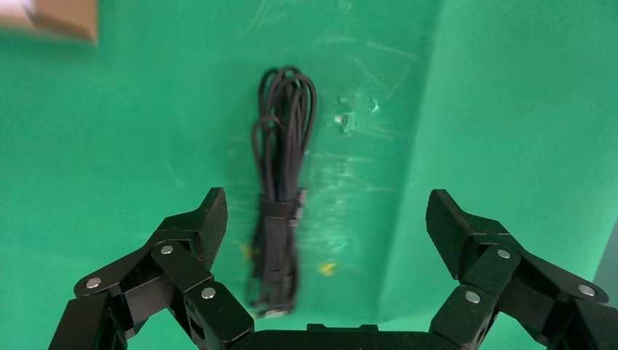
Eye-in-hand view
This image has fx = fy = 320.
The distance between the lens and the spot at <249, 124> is 22.3 centimetres.
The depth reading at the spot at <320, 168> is 23.9 centimetres.
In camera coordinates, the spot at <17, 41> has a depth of 21.1 centimetres.
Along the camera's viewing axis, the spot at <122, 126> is 22.4 centimetres out.
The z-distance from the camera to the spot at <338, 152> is 23.5 centimetres.
